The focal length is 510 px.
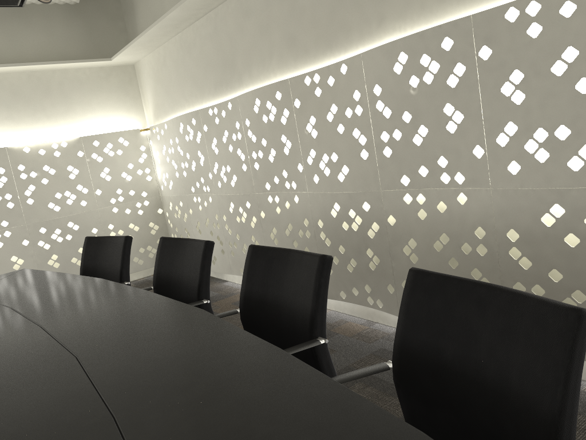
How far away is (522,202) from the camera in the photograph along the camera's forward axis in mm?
1866

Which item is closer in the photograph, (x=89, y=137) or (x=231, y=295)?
(x=231, y=295)

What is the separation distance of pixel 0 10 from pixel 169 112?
1.58 metres

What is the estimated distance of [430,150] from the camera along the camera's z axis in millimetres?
2181

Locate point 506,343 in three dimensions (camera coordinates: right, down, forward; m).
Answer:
(0.37, 0.22, 0.89)

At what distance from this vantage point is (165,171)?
465cm

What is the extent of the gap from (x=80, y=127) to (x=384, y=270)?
331cm

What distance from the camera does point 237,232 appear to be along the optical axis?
3.78 m

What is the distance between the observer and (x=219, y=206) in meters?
3.92

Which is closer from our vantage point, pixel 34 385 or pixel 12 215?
pixel 34 385

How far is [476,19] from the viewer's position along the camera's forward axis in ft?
6.10

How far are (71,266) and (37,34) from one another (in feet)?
6.66

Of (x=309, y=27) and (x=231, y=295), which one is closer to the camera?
(x=309, y=27)

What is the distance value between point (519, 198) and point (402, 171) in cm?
59

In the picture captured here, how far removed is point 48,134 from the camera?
445 cm

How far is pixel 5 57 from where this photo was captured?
4.24 meters

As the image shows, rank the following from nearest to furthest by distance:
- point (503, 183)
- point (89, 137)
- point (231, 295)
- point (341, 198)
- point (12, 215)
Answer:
point (503, 183) < point (341, 198) < point (231, 295) < point (12, 215) < point (89, 137)

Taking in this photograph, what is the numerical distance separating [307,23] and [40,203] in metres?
2.87

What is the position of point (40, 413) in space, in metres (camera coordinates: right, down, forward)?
(-0.48, 0.37, 0.96)

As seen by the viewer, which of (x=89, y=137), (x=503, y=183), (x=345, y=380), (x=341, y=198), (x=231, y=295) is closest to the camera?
(x=345, y=380)

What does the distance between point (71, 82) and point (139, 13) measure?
867 millimetres

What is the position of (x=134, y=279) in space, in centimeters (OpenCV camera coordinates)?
(-154, 58, 492)

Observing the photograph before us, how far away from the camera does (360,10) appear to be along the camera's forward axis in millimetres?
2391
